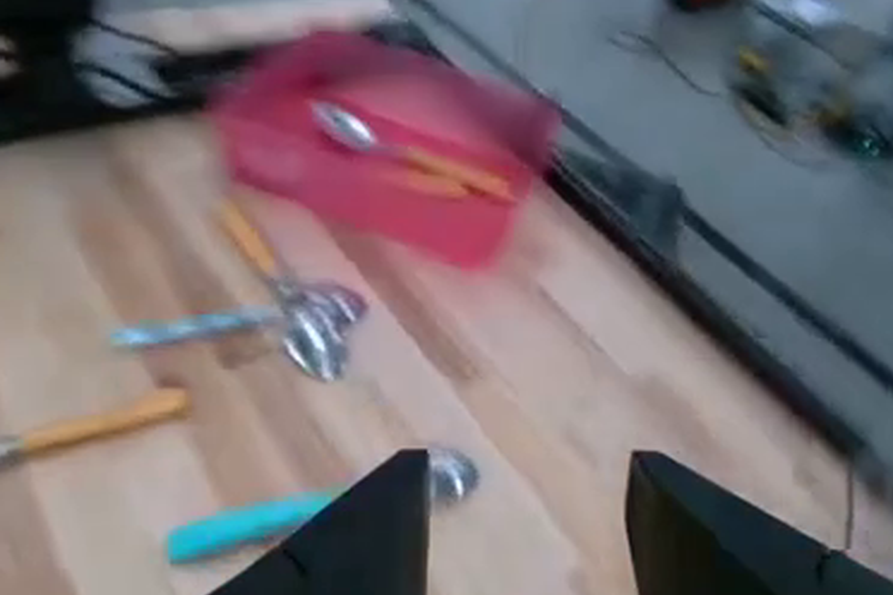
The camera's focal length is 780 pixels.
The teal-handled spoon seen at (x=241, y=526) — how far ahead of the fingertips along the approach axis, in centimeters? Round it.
28 centimeters
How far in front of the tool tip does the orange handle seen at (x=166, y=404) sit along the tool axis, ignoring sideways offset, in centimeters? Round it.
34 centimeters
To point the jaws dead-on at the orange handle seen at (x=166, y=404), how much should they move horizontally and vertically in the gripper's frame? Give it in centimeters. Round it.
left: 19 centimeters, then down: 14 centimeters
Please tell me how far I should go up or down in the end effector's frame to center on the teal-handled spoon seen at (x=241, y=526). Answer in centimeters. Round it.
down: 19 centimeters
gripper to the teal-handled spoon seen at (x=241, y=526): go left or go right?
left
